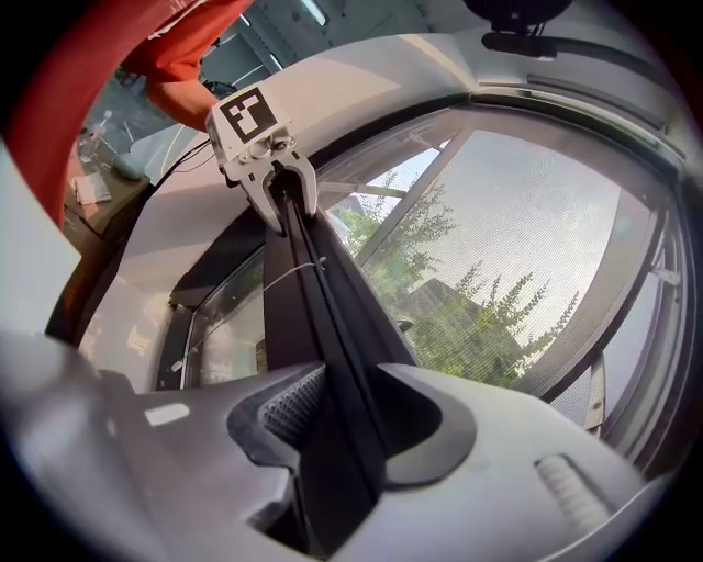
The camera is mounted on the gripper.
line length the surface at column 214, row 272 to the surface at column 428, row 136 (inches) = 34
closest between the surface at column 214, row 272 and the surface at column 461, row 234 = surface at column 461, row 234
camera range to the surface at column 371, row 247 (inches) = 25
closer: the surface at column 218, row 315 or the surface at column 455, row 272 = surface at column 455, row 272
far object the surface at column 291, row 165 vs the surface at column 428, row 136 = surface at column 428, row 136
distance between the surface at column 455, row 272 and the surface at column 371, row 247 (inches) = 13
